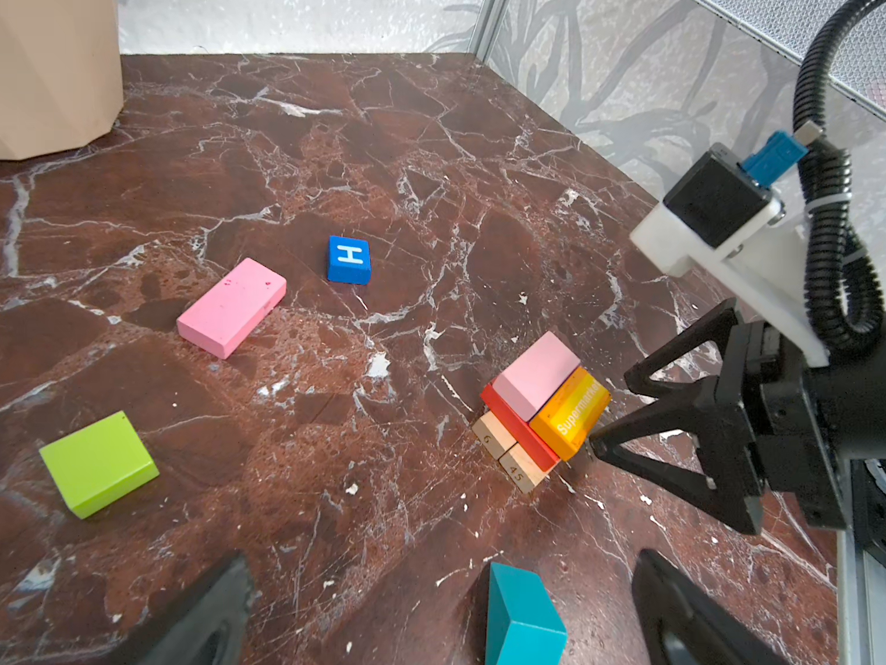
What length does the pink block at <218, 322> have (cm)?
Approx. 6.2 centimeters
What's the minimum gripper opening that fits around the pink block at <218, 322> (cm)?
Approx. 3.3 centimeters
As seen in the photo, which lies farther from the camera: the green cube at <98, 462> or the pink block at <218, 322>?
The pink block
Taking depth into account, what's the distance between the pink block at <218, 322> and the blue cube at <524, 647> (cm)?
Approx. 22.1 centimeters
